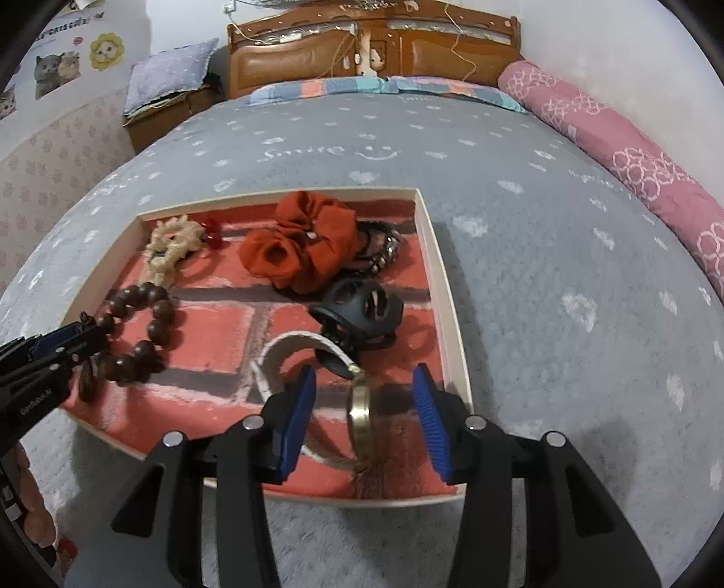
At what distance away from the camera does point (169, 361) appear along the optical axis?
16.0cm

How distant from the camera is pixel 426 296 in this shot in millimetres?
196

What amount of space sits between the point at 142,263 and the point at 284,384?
0.754 feet

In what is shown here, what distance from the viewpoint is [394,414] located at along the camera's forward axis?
14.1 centimetres

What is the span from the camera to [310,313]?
143 mm

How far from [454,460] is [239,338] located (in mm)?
156

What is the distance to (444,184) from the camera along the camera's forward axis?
327 millimetres

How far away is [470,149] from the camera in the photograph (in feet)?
1.43

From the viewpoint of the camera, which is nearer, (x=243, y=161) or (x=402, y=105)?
(x=243, y=161)

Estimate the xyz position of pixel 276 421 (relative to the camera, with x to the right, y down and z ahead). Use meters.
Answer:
(-0.027, 0.038, 0.077)

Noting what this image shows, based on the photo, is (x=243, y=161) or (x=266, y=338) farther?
(x=243, y=161)

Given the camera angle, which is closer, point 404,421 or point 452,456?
point 452,456

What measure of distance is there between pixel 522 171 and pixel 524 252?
9.73 inches

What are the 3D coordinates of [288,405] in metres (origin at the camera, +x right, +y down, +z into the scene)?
(-0.025, 0.036, 0.085)

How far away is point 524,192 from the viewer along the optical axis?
1.053 feet

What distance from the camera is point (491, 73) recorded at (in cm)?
104.7

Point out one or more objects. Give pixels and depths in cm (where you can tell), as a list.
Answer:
- bracelet (135, 329)
- watch (359, 409): 10.5 cm

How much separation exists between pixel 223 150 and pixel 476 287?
22.71 inches
